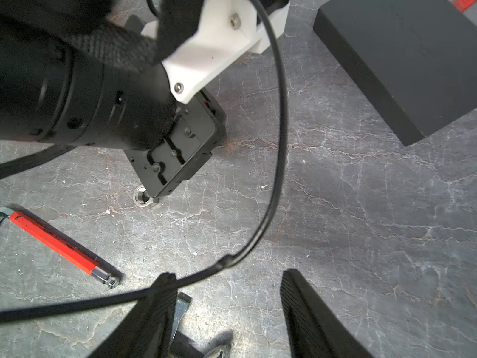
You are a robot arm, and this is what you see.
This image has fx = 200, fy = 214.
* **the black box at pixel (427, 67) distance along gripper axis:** 14 cm
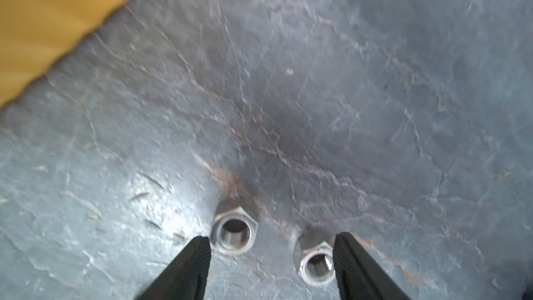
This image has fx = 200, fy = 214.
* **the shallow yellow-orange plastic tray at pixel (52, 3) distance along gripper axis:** 3 cm
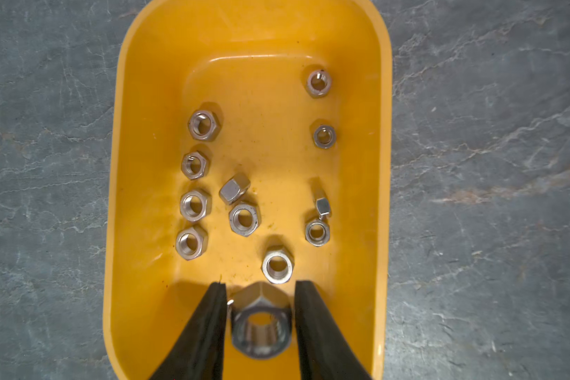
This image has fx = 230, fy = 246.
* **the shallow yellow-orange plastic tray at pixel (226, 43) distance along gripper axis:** 15 cm
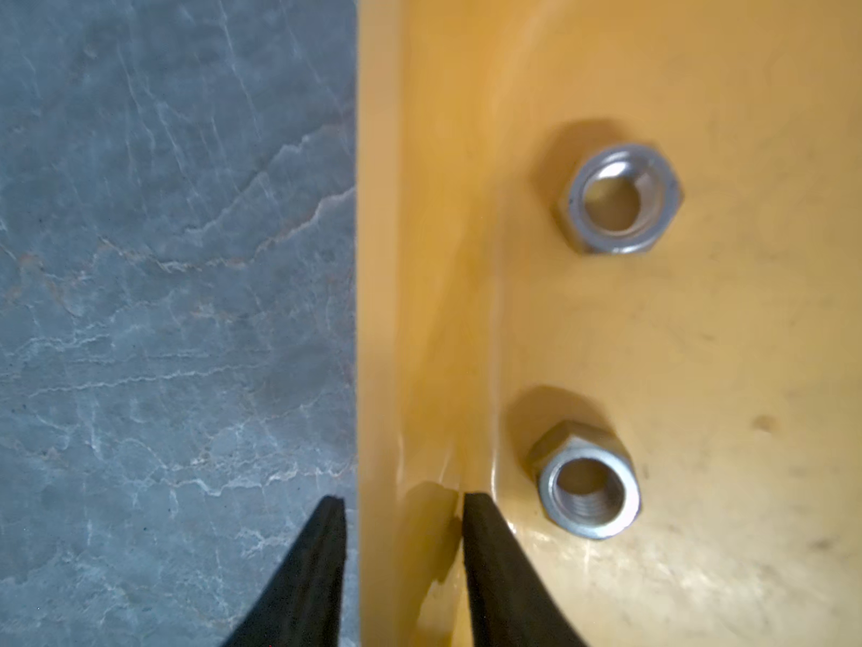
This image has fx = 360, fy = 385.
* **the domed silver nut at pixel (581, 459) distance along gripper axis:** 1 cm
